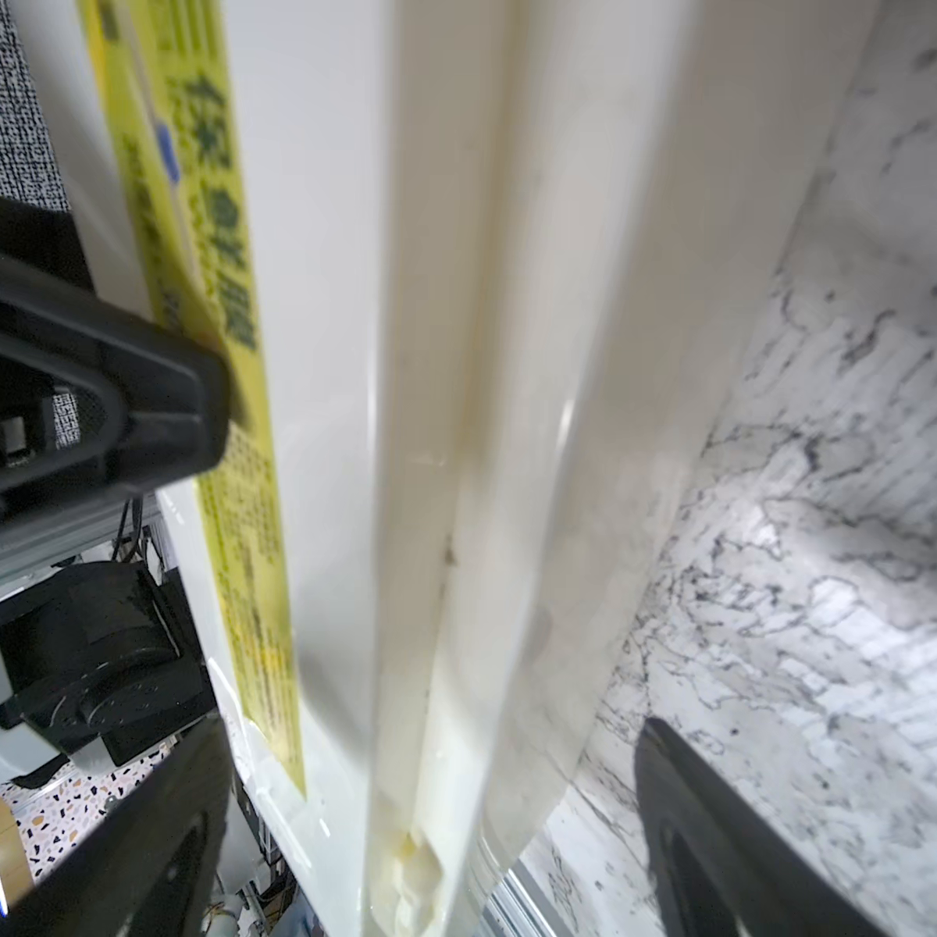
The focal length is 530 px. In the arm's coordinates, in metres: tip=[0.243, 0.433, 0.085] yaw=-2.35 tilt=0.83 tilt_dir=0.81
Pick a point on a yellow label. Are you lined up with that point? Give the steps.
Yellow label: pixel (154, 40)
Spot straight below the gripper: (634, 583)
Offset right in the picture ~ -0.028 m
Offset up in the picture ~ 0.099 m
Picture right, in the arm's axes = (cos(yaw), sin(yaw)) = (cos(-2.35), sin(-2.35)) = (-0.703, -0.711)
Picture up, in the arm's axes = (-sin(yaw), cos(yaw)) = (0.711, -0.703)
Move = offset right * picture right + offset up * picture up = -0.028 * (-0.703, -0.711) + 0.099 * (0.711, -0.703) = (0.090, -0.050) m
Goal = tip + move = (0.243, 0.433) + (0.090, -0.050) = (0.333, 0.383) m
Length of the move = sqrt(0.090**2 + (-0.050)**2) = 0.103 m
Lined up (within 0.02 m)? 0.103 >= 0.02, so no
